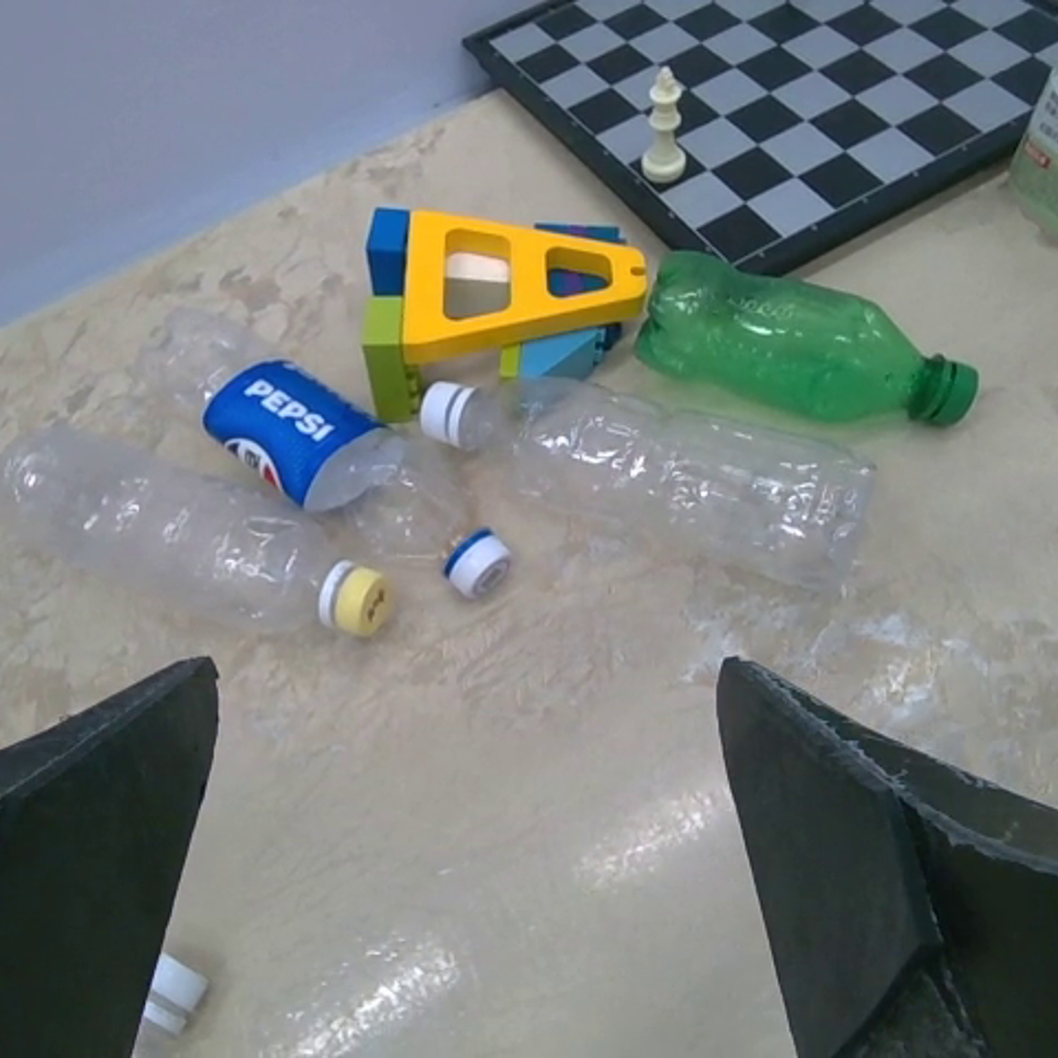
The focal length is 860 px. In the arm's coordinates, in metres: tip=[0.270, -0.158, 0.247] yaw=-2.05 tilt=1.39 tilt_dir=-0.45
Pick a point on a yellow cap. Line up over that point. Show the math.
Yellow cap: pixel (358, 596)
Going straight down, the gripper lands at: (578, 894)
Error right in the picture ≈ -0.087 m
Error up in the picture ≈ 0.117 m
Picture right, in the arm's axes = (cos(yaw), sin(yaw)) = (cos(-2.05), sin(-2.05)) = (-0.461, -0.887)
Picture up, in the arm's axes = (-sin(yaw), cos(yaw)) = (0.887, -0.461)
Move = error right × picture right + error up × picture up = -0.087 × (-0.461, -0.887) + 0.117 × (0.887, -0.461) = (0.144, 0.023) m
Goal = tip + move = (0.270, -0.158) + (0.144, 0.023) = (0.414, -0.135) m
Distance to move = √(0.144² + 0.023²) = 0.146 m
Already lined up (within 0.02 m)? 0.146 ≥ 0.02, so no
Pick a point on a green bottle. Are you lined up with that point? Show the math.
Green bottle: pixel (799, 347)
Going straight down, the gripper lands at: (578, 894)
Error right in the picture ≈ 0.119 m
Error up in the picture ≈ 0.230 m
Picture right, in the arm's axes = (cos(yaw), sin(yaw)) = (cos(-2.05), sin(-2.05)) = (-0.461, -0.887)
Picture up, in the arm's axes = (-sin(yaw), cos(yaw)) = (0.887, -0.461)
Move = error right × picture right + error up × picture up = 0.119 × (-0.461, -0.887) + 0.230 × (0.887, -0.461) = (0.149, -0.212) m
Goal = tip + move = (0.270, -0.158) + (0.149, -0.212) = (0.419, -0.370) m
Distance to move = √(0.149² + (-0.212)²) = 0.259 m
Lined up (within 0.02 m)? 0.259 ≥ 0.02, so no
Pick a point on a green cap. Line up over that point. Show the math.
Green cap: pixel (946, 391)
Going straight down, the gripper lands at: (578, 894)
Error right in the picture ≈ 0.186 m
Error up in the picture ≈ 0.212 m
Picture right, in the arm's axes = (cos(yaw), sin(yaw)) = (cos(-2.05), sin(-2.05)) = (-0.461, -0.887)
Picture up, in the arm's axes = (-sin(yaw), cos(yaw)) = (0.887, -0.461)
Move = error right × picture right + error up × picture up = 0.186 × (-0.461, -0.887) + 0.212 × (0.887, -0.461) = (0.102, -0.263) m
Goal = tip + move = (0.270, -0.158) + (0.102, -0.263) = (0.372, -0.421) m
Distance to move = √(0.102² + (-0.263)²) = 0.282 m
Already lined up (within 0.02 m)? 0.282 ≥ 0.02, so no
